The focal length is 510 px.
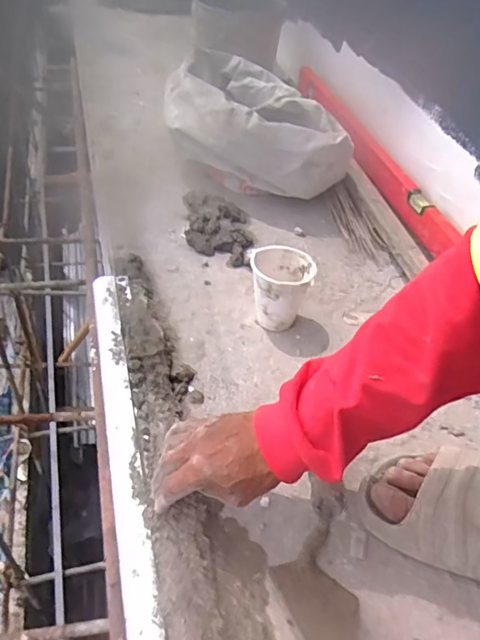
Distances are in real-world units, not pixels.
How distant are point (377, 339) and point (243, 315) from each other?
13.28 inches

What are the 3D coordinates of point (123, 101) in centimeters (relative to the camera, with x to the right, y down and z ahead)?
(-25.5, -47.7, 110.5)

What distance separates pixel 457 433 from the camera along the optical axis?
56.7 centimetres

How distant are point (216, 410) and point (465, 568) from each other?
0.917ft

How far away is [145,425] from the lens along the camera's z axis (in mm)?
525

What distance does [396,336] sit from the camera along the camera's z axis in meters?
0.342

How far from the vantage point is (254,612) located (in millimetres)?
426

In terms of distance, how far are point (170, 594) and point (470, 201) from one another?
24.16 inches

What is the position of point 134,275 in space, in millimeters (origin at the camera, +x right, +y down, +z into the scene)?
(-143, -61, 685)

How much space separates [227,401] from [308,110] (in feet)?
1.724

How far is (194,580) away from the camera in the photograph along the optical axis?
0.425 m

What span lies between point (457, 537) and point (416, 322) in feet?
0.729

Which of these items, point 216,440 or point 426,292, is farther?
point 216,440

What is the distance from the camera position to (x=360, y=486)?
19.67 inches

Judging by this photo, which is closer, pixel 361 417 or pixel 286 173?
pixel 361 417

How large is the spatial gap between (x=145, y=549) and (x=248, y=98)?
30.03 inches

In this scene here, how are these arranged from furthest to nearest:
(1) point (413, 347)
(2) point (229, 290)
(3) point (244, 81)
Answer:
(3) point (244, 81), (2) point (229, 290), (1) point (413, 347)

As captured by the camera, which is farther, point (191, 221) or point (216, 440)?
point (191, 221)

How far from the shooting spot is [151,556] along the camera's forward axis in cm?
43.2

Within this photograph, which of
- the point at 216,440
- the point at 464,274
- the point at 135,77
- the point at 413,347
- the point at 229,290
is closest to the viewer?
the point at 464,274

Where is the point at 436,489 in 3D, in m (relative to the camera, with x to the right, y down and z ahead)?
(0.179, 0.154, 0.462)

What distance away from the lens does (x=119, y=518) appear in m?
0.459

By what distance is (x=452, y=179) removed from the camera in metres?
0.736
